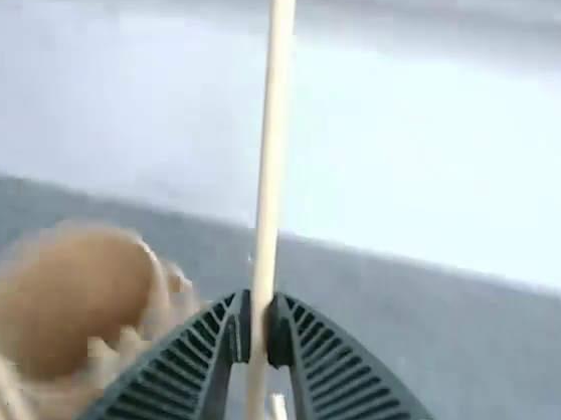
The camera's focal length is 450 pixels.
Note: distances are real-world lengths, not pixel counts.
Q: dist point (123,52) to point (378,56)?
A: Approx. 0.212 meters.
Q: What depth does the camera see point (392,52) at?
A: Approx. 0.322 meters.
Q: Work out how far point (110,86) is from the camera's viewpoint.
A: Approx. 0.413 meters.
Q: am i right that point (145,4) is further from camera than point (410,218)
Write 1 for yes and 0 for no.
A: 0
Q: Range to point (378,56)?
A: Approx. 0.327 meters.
